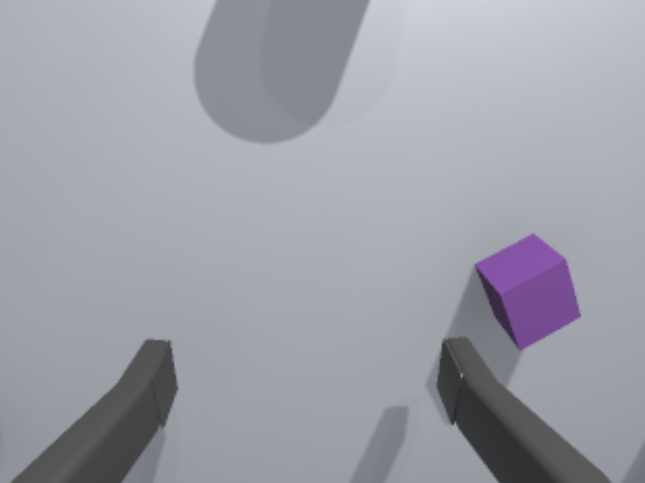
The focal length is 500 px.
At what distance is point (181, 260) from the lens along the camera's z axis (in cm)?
18.3

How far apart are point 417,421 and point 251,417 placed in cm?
7.6

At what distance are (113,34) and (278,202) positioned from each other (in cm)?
8.5

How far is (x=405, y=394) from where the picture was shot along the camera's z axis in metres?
0.21

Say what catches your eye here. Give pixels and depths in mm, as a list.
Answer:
- cube (529, 291): 166 mm

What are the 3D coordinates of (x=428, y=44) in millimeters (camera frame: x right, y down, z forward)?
(37, -68, 160)

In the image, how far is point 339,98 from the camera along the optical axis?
16.6cm

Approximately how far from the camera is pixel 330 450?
221 millimetres

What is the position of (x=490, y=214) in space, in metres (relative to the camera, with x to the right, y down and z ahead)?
(0.065, -0.010, 0.184)

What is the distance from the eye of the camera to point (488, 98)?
0.17 m

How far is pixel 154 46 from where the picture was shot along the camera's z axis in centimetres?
15.5

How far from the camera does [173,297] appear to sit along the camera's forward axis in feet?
0.62

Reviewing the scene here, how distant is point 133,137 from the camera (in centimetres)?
16.6
